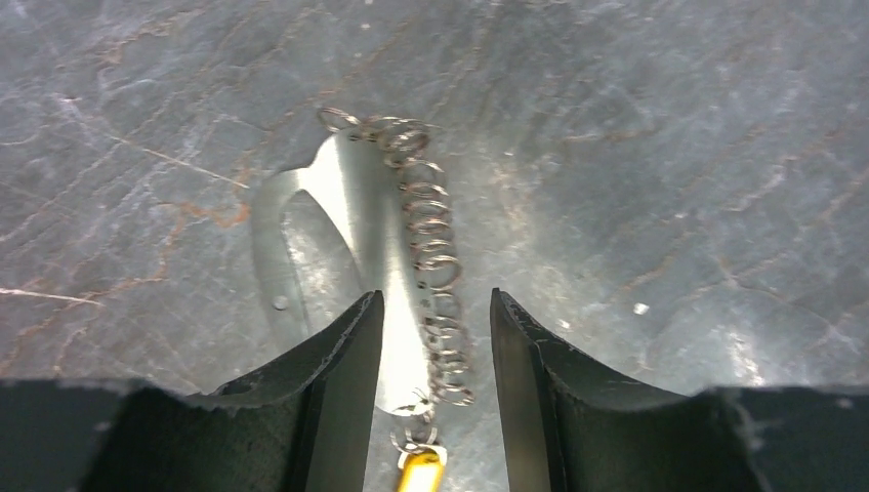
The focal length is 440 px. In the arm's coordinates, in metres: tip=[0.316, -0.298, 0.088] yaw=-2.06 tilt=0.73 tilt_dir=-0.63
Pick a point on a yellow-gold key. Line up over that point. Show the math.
Yellow-gold key: pixel (423, 463)
Going straight down, the gripper lands at: (418, 260)
Error right in the image ≈ 0.001 m
Error up in the image ≈ -0.115 m
Image right, in the arm's axes = (cos(yaw), sin(yaw)) = (cos(-2.06), sin(-2.06)) = (-0.470, -0.883)
Image up, in the arm's axes = (-sin(yaw), cos(yaw)) = (0.883, -0.470)
Move = error right × image right + error up × image up = 0.001 × (-0.470, -0.883) + (-0.115) × (0.883, -0.470) = (-0.102, 0.053) m
Goal = tip + move = (0.316, -0.298) + (-0.102, 0.053) = (0.214, -0.245) m
Length of the move = √((-0.102)² + 0.053²) = 0.115 m
Lined up to begin with (within 0.02 m)? 0.115 ≥ 0.02, so no
